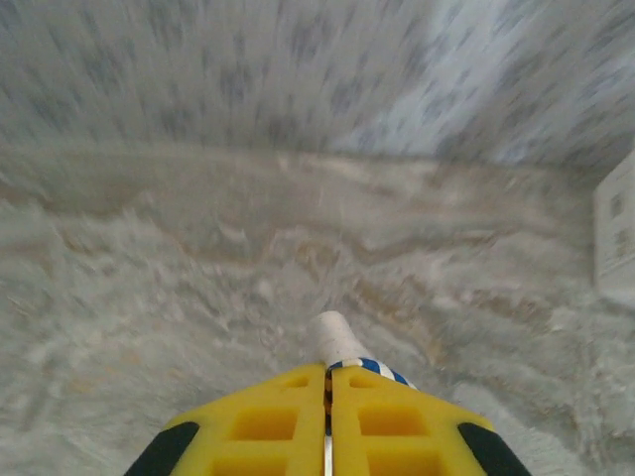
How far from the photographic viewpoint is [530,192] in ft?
1.90

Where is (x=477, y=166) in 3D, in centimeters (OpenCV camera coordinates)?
(22.8, -10.6, 56.8)

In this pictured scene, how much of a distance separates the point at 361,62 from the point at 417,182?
199 millimetres

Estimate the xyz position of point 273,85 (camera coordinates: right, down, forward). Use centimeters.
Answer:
(-4.9, -15.3, 38.7)

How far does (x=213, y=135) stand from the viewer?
447mm

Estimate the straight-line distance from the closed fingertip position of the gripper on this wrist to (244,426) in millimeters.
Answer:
28

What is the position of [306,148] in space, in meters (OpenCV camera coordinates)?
(-0.021, -0.114, 0.492)

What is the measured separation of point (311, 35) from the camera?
1.109ft

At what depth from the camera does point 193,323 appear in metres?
0.38

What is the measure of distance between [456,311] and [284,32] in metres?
0.35

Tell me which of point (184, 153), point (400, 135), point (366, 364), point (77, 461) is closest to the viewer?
point (366, 364)

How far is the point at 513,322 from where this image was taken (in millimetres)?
484

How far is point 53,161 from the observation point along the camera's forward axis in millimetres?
399

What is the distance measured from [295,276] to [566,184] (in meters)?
0.47

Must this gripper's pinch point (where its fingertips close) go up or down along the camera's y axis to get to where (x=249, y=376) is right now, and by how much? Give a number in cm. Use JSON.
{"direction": "down", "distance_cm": 9.8}

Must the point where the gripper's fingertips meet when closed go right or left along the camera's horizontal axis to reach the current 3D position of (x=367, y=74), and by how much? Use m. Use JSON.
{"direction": "right", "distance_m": 0.044}

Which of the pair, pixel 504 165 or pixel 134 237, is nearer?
pixel 134 237

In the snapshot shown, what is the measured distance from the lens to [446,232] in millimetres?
507

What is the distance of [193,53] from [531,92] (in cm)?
36.8

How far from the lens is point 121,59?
0.34 metres

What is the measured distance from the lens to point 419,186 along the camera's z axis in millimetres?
523

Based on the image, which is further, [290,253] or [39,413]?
[290,253]

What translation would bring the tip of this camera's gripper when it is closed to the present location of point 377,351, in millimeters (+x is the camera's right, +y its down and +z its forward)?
(58, 87, 328)

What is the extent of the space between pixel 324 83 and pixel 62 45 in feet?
0.75

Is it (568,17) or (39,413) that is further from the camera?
(568,17)

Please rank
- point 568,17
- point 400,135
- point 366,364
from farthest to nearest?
point 400,135 → point 568,17 → point 366,364

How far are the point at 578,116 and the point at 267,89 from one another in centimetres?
40.1
